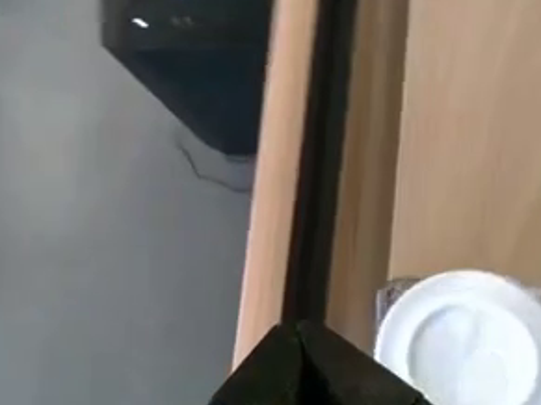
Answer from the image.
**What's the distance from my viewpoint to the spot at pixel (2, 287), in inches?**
48.3 in

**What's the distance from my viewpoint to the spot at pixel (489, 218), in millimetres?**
256 mm

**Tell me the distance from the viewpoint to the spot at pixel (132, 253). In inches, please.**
46.9 in

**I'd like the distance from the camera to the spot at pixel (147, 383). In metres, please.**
1.138 m

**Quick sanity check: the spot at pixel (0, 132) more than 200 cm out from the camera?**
Nope

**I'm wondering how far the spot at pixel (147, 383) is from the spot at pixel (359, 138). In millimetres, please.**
969 mm

